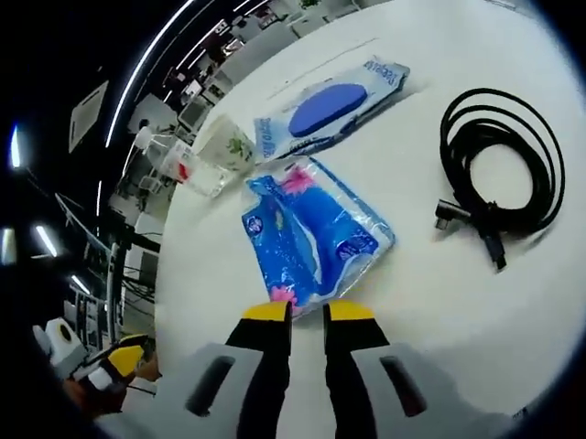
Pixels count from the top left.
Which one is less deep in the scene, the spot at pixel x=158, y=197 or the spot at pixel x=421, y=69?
the spot at pixel x=421, y=69
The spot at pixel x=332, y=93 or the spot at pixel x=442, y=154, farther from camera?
the spot at pixel x=332, y=93
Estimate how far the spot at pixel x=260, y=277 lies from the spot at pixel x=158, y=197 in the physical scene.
4830 millimeters
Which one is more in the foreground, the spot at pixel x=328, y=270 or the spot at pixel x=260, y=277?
the spot at pixel x=328, y=270
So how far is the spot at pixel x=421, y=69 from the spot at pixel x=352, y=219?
226 millimeters
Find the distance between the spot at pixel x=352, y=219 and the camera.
133 millimeters
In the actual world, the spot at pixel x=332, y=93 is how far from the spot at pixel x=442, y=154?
176 millimeters
